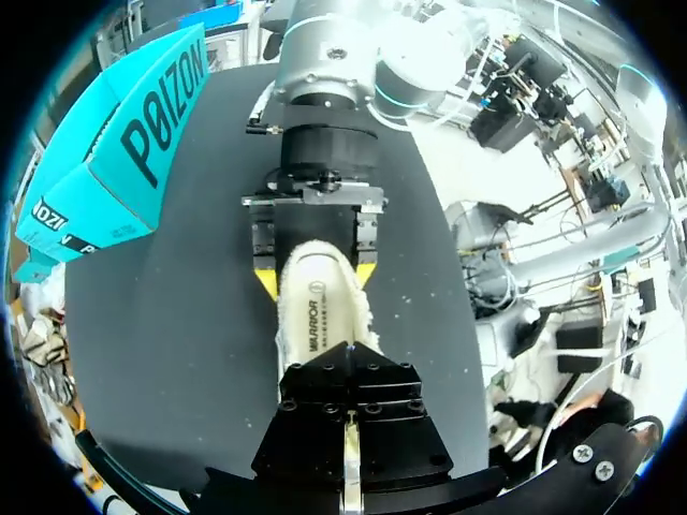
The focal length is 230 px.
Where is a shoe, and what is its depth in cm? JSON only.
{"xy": [323, 306], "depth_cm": 20.5}
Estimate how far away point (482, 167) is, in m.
1.633
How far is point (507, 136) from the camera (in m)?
1.458
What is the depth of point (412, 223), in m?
0.310
